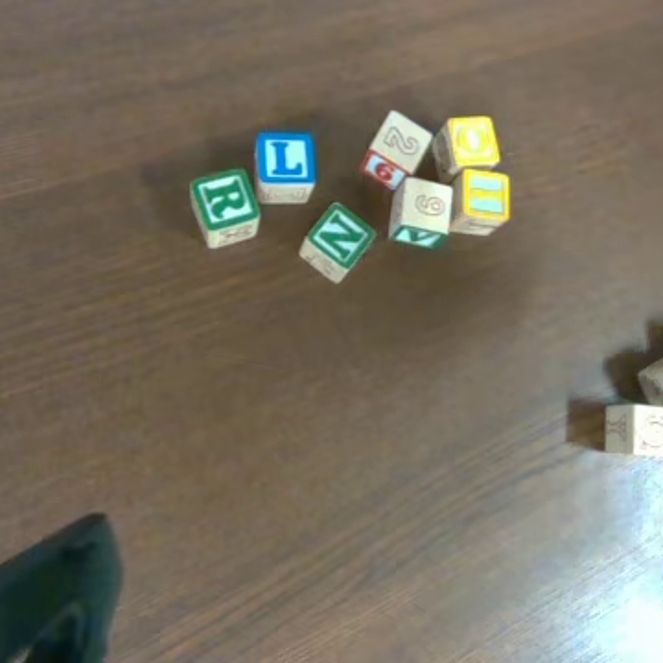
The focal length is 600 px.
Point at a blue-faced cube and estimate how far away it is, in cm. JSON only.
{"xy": [288, 164], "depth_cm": 33.3}
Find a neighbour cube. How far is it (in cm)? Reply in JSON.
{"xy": [418, 227], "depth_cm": 35.0}
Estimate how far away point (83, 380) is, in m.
0.314
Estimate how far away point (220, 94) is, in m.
0.362
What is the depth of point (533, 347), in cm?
39.1
